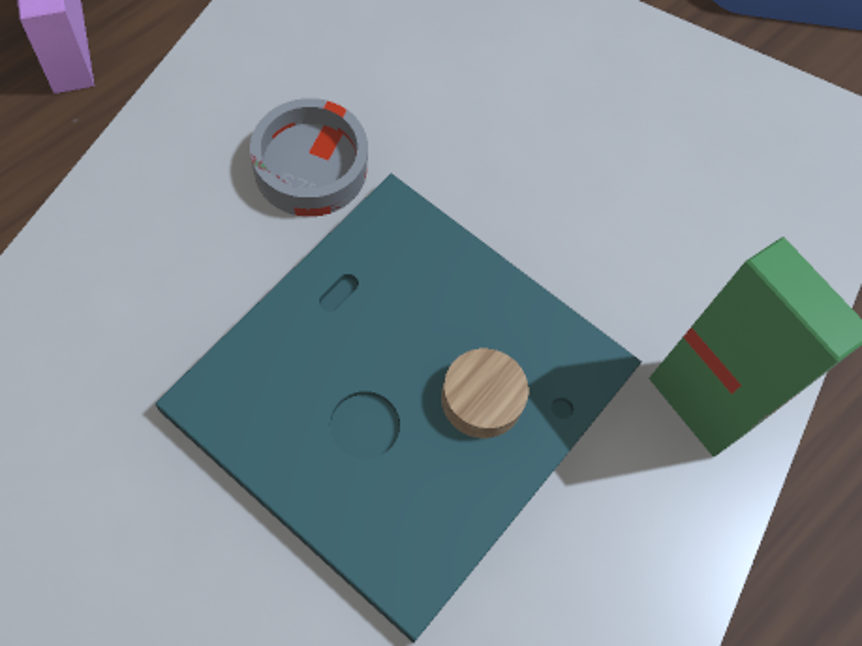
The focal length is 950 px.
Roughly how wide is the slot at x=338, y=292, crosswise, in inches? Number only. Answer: 0.3
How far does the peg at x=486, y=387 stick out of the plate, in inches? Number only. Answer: 0.5
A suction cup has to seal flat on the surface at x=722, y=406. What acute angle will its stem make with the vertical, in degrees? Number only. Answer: 90
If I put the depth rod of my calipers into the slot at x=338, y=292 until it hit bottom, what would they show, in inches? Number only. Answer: 0.2
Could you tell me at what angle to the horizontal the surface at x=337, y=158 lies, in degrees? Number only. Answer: 0
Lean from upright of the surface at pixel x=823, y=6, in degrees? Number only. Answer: 0
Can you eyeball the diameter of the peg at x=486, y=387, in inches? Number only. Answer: 1.2
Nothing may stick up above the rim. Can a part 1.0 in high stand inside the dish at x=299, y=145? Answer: nope
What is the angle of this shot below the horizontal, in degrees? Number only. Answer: 66
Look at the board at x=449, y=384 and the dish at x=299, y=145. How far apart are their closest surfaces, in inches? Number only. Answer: 0.3
